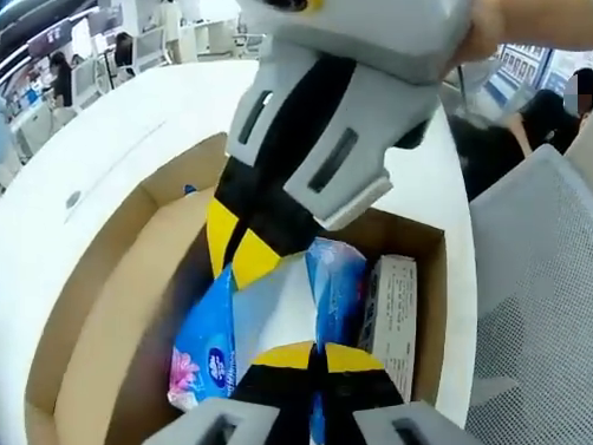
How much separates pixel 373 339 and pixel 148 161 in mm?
400

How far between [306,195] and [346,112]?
34 millimetres

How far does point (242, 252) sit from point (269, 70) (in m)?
0.082

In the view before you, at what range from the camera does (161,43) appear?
1988mm

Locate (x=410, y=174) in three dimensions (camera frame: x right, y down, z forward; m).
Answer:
(0.162, -0.070, 0.325)

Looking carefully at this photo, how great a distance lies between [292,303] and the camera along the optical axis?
11.9 centimetres

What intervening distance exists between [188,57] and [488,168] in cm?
389.2

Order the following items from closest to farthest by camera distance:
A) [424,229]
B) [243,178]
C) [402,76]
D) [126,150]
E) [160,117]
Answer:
[402,76] → [243,178] → [424,229] → [126,150] → [160,117]

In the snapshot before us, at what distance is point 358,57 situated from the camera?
0.220 feet

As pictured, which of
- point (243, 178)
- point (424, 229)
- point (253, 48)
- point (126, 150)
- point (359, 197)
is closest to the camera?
point (359, 197)

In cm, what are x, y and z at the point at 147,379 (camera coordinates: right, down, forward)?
(-8.8, 8.8, 10.2)

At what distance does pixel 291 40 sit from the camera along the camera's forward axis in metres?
0.081

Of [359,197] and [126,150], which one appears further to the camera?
[126,150]

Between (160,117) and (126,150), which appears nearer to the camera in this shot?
(126,150)

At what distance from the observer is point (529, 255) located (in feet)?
0.609

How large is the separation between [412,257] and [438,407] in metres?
0.138

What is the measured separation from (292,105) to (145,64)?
302.0cm

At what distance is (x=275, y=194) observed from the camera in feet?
0.325

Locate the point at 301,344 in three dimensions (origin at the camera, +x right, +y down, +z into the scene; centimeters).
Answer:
(0.1, 5.4, 10.1)

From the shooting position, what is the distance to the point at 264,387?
0.067 metres

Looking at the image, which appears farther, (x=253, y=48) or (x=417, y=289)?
(x=253, y=48)

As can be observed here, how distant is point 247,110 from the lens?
10.3 centimetres

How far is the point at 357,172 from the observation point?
82mm
